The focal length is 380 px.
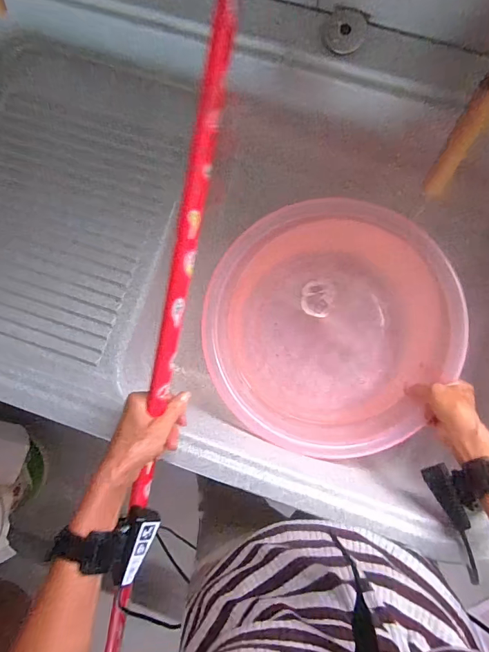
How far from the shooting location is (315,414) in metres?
0.633

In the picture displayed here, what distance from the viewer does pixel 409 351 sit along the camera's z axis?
1.893 ft

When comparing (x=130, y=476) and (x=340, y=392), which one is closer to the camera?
(x=130, y=476)

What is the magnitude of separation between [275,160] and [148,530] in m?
0.545

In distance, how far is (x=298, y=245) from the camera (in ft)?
2.003

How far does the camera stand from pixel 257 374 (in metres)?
0.643

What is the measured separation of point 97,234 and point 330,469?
45.9 cm

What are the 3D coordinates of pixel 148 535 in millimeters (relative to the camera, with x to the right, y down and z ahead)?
(-100, 214, 385)

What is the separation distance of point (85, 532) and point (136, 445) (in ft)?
0.278

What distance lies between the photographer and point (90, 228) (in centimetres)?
54.7

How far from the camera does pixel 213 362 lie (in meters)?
0.542

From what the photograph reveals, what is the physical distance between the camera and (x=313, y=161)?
2.031 ft

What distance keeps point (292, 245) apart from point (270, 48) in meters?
0.255

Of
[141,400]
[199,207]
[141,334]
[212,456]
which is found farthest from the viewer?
[141,334]

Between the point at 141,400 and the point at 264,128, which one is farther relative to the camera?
the point at 264,128

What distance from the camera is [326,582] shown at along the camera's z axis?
0.341 meters

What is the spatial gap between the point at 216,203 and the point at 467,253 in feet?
1.281

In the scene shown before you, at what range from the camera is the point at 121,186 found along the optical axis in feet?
1.881

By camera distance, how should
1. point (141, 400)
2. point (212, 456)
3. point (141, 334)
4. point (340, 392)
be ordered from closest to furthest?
point (141, 400), point (212, 456), point (141, 334), point (340, 392)

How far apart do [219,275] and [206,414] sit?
20.2 cm

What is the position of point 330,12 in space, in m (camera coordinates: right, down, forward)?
(0.094, -0.348, 0.437)

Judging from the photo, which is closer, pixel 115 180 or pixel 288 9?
pixel 288 9

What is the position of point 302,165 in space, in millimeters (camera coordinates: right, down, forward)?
(90, -256, 624)
